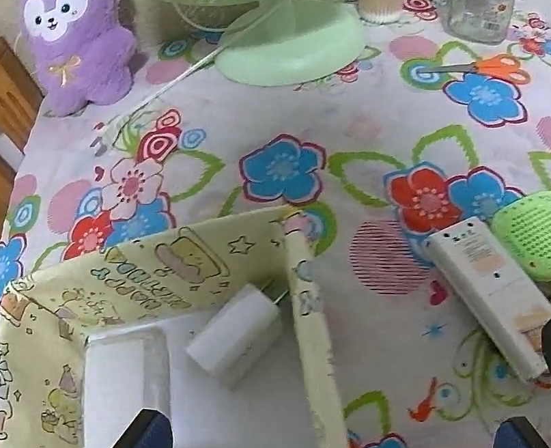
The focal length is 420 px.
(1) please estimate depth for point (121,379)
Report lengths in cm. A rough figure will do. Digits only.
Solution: 25
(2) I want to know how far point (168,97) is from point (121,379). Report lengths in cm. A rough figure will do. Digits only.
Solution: 32
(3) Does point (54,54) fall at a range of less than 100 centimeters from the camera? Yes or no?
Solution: yes
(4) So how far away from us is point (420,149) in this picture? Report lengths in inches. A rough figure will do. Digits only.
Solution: 14
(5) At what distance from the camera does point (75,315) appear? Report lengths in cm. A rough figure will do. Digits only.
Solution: 27
